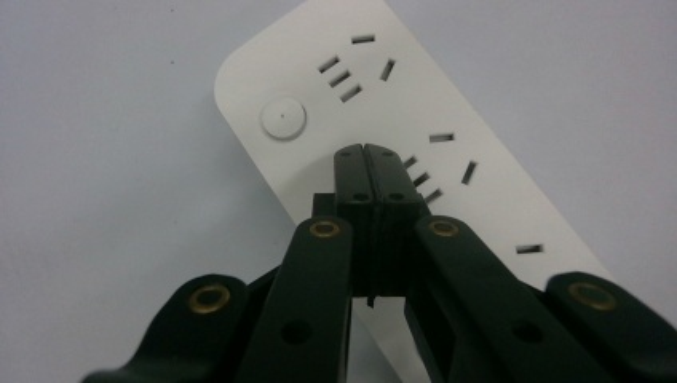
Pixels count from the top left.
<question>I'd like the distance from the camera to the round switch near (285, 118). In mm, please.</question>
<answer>112 mm</answer>
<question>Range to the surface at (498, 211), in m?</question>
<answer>0.104 m</answer>
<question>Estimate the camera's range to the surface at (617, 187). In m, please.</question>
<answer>0.133 m</answer>
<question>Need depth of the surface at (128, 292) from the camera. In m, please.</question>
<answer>0.140 m</answer>
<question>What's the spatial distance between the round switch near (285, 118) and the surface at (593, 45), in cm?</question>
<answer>13.2 cm</answer>
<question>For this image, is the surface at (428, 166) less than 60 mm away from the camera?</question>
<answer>no</answer>
